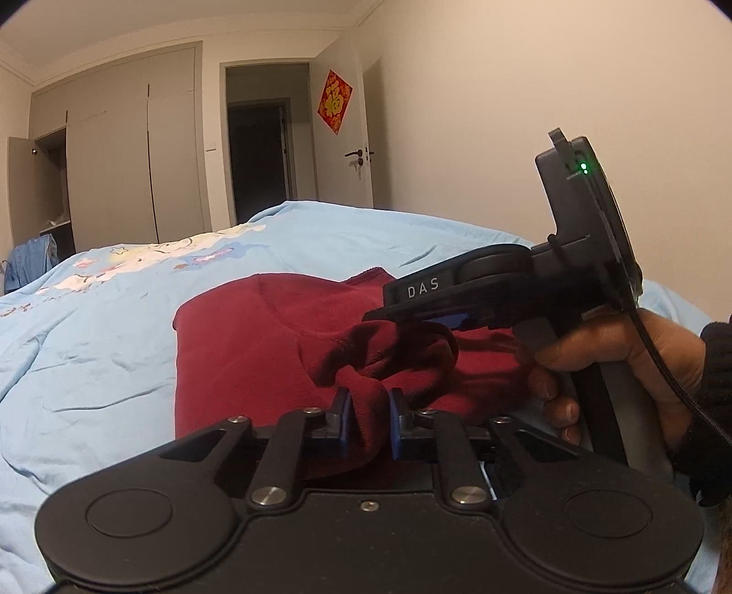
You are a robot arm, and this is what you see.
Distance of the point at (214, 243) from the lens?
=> Roughly 1.1m.
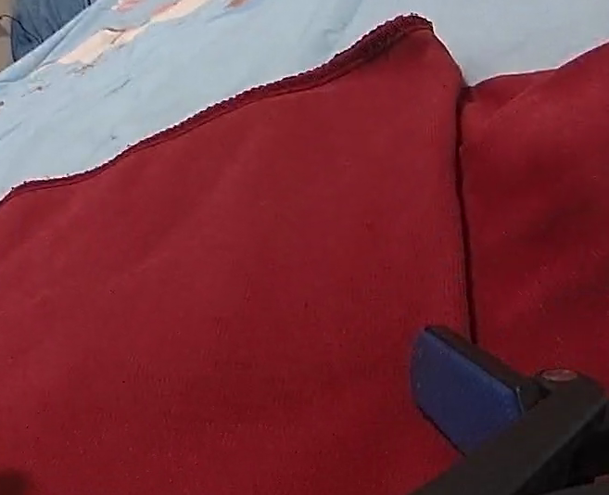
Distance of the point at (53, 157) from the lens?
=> Roughly 0.5m.
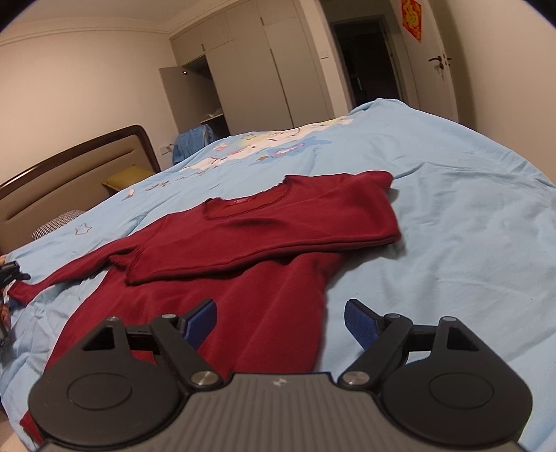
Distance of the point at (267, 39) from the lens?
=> Roughly 2.3m.
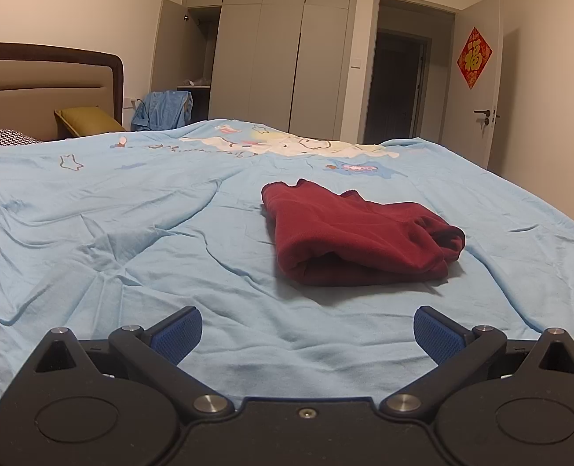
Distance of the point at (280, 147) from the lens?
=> Roughly 1.4m.
